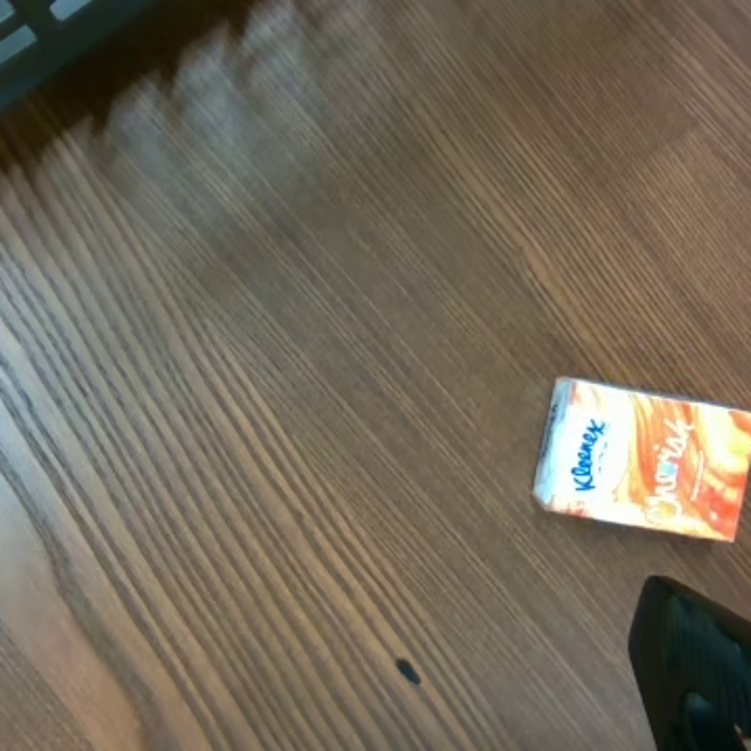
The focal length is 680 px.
Compared with the jaws, the orange tissue pack at x=649, y=451 is off to the right.
Along where the gripper points, the separation between its tips and the orange tissue pack at x=649, y=451 is 147 mm.
